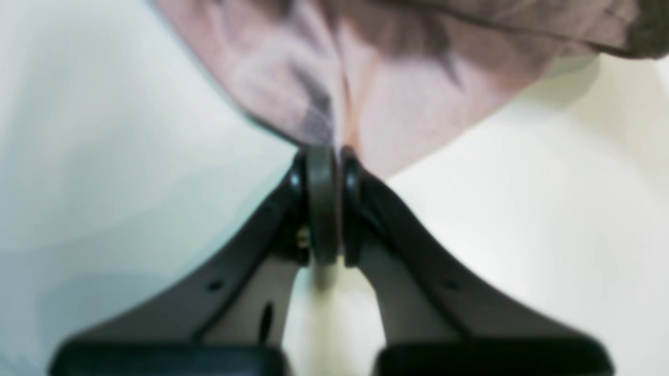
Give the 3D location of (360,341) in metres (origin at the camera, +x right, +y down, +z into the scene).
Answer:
(0.011, 0.064, 0.119)

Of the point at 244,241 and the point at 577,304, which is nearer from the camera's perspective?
the point at 244,241

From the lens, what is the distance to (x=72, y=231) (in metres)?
0.116

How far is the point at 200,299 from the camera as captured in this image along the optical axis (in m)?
0.054

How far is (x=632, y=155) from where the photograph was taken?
13.7 cm

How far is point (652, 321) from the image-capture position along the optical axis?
0.437ft

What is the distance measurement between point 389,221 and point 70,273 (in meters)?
0.131

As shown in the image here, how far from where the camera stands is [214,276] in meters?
0.061

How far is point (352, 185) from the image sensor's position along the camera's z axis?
0.095 metres

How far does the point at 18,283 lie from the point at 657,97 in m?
0.302

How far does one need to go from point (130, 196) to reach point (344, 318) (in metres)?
0.102

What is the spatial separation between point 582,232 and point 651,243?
0.036 meters

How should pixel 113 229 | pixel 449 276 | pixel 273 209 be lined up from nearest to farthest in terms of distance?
pixel 449 276 < pixel 273 209 < pixel 113 229

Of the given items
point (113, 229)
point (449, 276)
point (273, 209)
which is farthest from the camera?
point (113, 229)

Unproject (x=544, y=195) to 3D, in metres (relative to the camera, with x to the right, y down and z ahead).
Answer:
(0.099, 0.003, 0.135)

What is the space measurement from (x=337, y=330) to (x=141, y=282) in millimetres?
83

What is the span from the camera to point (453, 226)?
0.132 meters

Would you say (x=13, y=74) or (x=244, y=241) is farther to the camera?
(x=13, y=74)

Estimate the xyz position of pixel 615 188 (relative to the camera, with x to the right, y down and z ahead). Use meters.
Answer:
(0.135, 0.000, 0.136)

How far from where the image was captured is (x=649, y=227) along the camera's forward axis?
136 millimetres

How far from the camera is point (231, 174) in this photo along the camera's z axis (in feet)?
0.396

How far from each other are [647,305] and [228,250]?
191 mm
